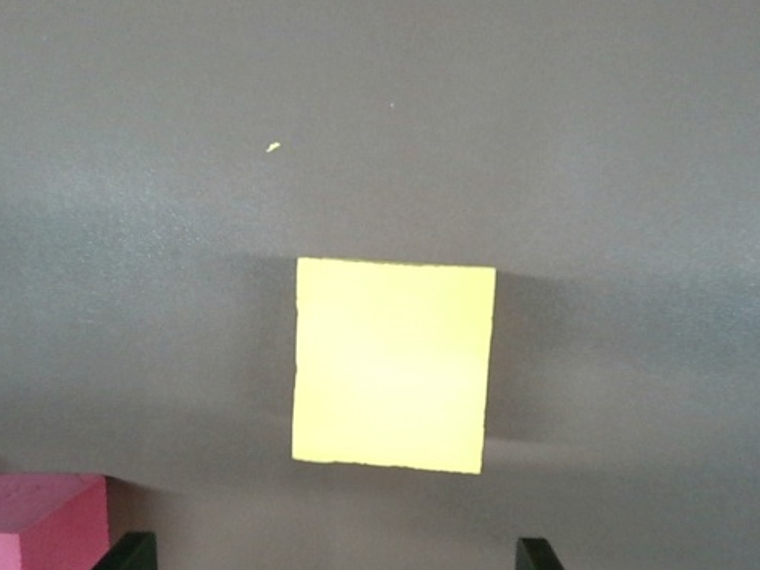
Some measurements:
lens-to-yellow block distance (mm)	186
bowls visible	No.
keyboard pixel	No keyboard in view.
